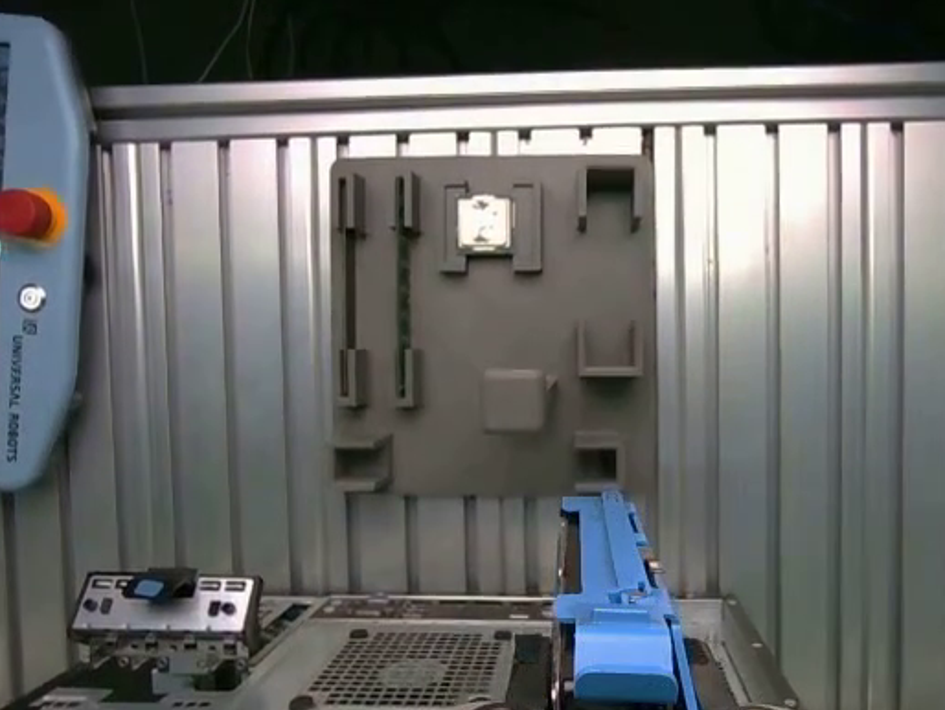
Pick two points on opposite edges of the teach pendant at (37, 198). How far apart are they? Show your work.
Physical size ≈ 28.5 cm
Edges: (37, 19), (37, 479)
Apparent size = 479 - 19 = 460 px
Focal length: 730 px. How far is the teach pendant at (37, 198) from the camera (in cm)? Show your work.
Distance = focal length * physical size / apparent size = 730 * 28.5 / 460 = 45.2 cm
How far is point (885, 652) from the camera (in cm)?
47.7
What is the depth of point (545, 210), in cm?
46.2
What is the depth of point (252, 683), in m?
0.348
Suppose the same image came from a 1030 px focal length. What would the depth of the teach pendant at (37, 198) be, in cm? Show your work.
Distance = focal length * physical size / apparent size = 1030 * 28.5 / 460 = 63.8 cm
